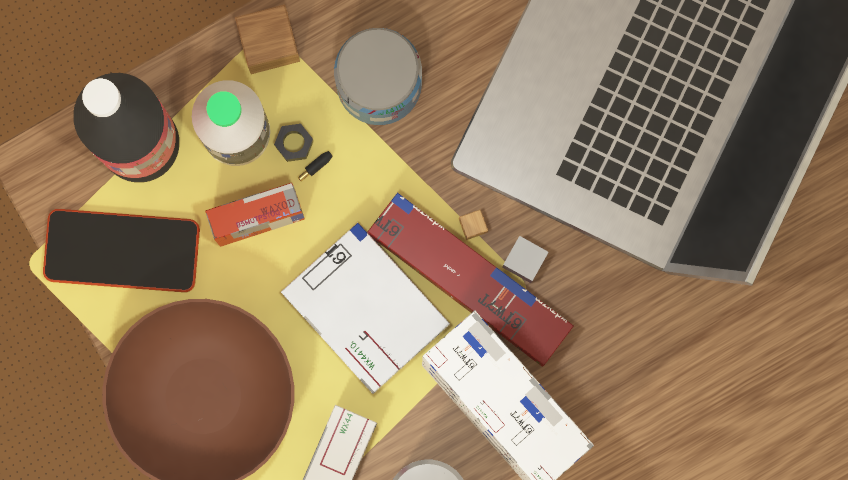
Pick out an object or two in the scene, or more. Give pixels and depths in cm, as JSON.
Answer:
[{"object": "bowl", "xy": [198, 392], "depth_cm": 238.7}, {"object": "cube", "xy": [473, 224], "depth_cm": 238.4}]

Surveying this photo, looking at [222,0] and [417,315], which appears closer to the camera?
[417,315]

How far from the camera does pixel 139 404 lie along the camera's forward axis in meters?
2.377

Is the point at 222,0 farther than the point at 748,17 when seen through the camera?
Yes

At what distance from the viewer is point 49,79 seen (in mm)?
3123

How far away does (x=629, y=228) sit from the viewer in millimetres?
2395

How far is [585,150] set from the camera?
240.0 cm

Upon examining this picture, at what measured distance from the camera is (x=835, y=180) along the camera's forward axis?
2.412 m

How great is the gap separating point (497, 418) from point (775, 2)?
0.520 meters

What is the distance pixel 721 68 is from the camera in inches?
94.79

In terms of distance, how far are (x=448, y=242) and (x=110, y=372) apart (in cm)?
33.4

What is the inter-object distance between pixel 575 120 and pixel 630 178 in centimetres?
7.5

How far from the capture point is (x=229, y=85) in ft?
7.527

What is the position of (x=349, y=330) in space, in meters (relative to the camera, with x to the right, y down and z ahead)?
(-0.069, 0.084, 2.369)

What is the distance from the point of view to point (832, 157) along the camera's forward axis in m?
2.414

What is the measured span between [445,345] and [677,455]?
317 millimetres

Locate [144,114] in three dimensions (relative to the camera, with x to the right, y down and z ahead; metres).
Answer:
(-0.242, -0.108, 2.201)

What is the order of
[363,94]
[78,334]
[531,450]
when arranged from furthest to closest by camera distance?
[78,334] → [363,94] → [531,450]
